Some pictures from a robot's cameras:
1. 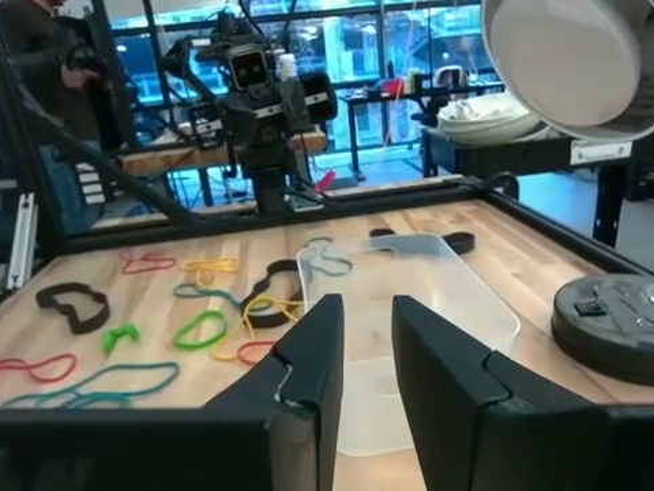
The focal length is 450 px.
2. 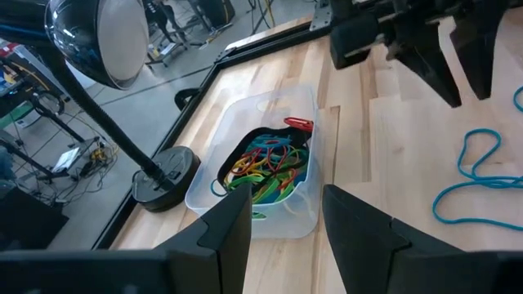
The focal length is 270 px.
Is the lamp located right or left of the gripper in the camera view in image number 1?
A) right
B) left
A) right
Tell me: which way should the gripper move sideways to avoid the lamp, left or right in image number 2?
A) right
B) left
A) right
